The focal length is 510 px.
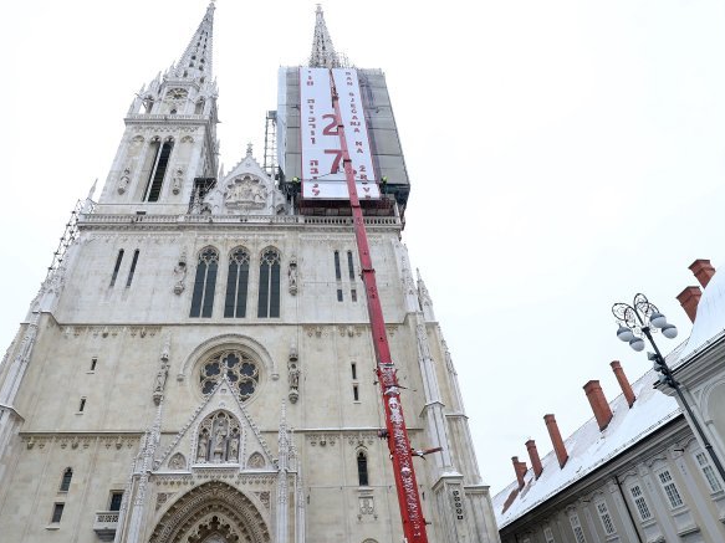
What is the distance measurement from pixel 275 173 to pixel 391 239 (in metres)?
13.4

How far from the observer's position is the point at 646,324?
522 inches

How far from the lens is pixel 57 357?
23.7 meters

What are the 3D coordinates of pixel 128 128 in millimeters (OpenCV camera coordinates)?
(-16145, -9861, 34305)

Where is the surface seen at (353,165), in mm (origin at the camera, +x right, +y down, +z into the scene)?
(-648, -7081, 34047)

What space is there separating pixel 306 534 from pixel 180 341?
1093cm

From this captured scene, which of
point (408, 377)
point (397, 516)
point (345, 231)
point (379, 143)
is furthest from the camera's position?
point (379, 143)

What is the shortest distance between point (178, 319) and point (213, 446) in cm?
763

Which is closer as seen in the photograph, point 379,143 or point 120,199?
point 120,199

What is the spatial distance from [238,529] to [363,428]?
6.62 meters

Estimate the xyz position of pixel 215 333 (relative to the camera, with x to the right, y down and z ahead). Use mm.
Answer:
(-7465, 3136, 25336)

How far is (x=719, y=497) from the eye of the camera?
1915cm

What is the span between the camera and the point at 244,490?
19.5 m

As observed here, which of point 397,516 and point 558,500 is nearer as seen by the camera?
point 397,516

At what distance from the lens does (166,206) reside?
30464 millimetres

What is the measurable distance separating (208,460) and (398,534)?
8213mm

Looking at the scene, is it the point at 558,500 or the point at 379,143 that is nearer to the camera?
the point at 558,500

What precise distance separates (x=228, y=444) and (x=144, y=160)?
20876 mm

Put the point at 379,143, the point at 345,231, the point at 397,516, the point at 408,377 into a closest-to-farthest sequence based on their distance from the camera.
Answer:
the point at 397,516 → the point at 408,377 → the point at 345,231 → the point at 379,143

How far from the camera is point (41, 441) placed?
2119cm

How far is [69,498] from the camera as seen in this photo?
20.0 metres

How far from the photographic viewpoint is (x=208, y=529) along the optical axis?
19.7 m

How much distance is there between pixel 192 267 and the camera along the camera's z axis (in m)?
27.8
